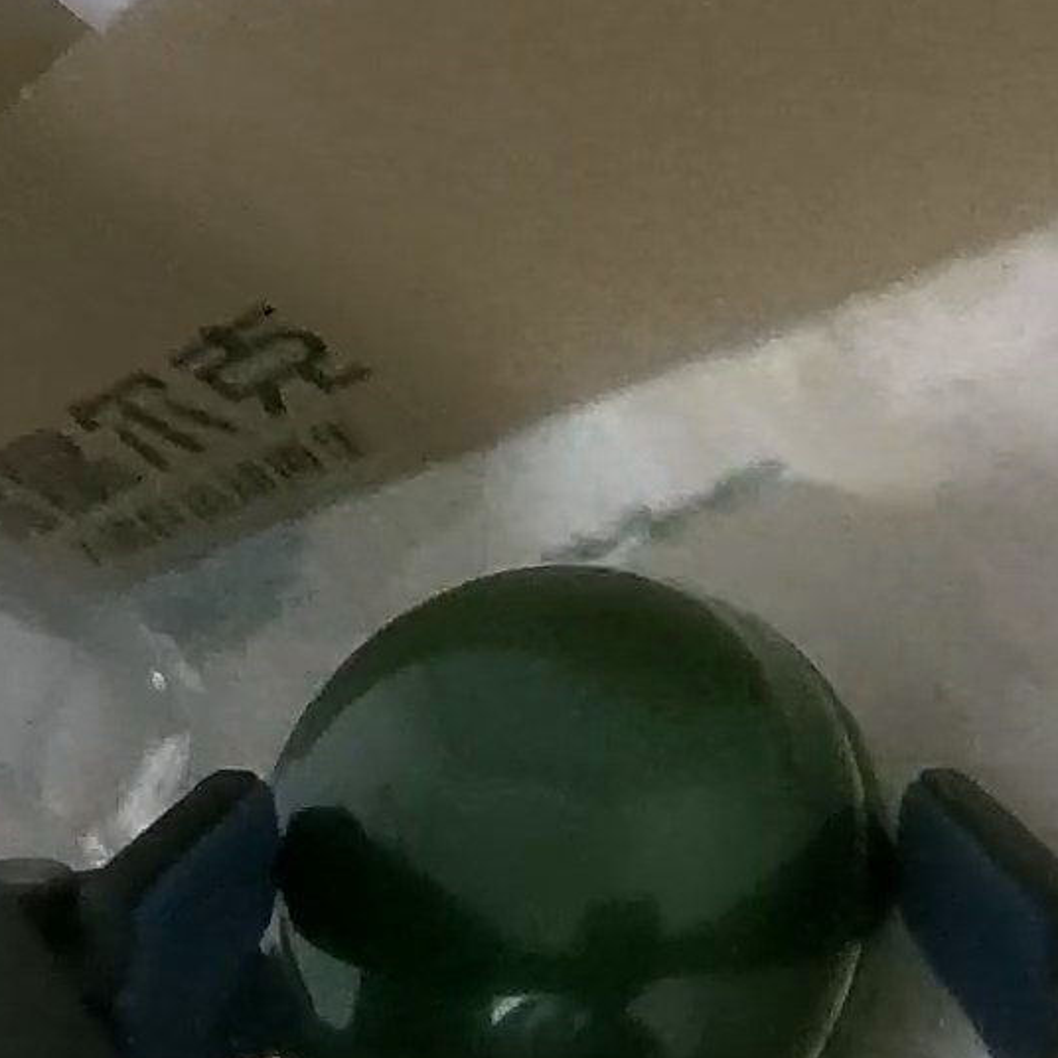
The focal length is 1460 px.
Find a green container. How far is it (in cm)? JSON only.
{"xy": [583, 849], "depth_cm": 12.1}
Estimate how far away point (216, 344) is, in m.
0.261
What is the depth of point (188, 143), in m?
0.214
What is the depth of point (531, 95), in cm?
19.9
